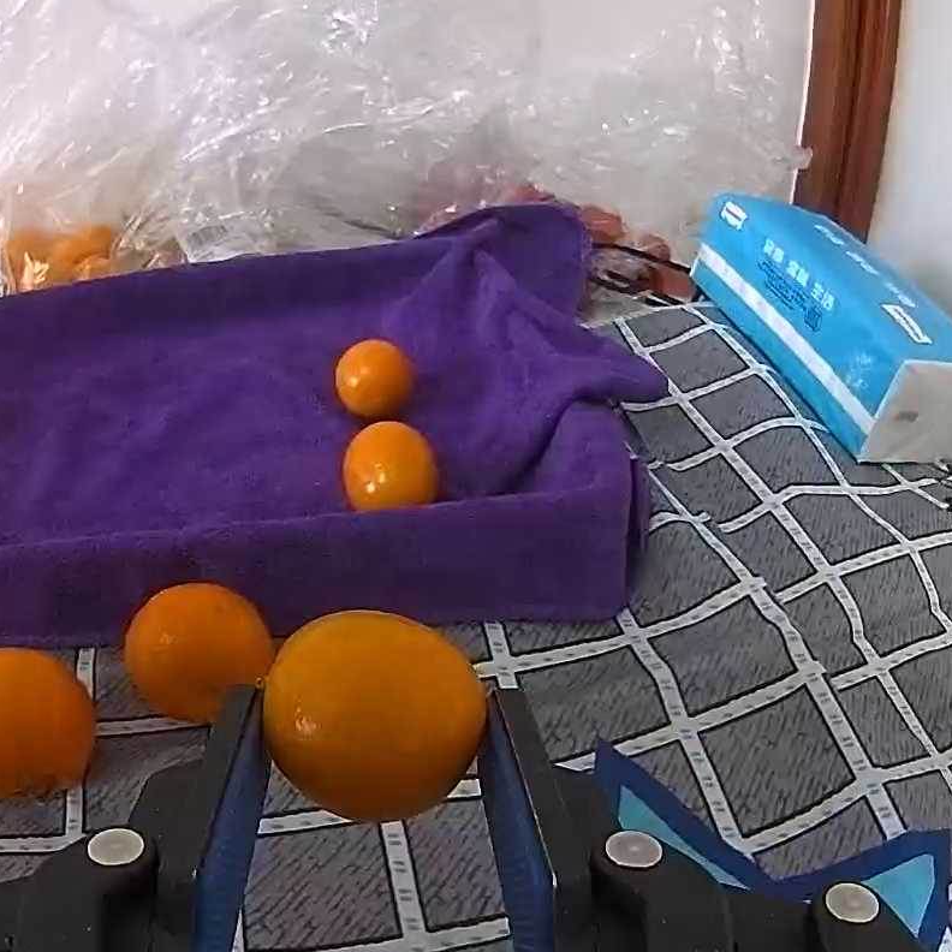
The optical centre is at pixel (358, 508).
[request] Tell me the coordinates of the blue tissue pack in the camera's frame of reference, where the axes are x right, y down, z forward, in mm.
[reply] 196, -78, 253
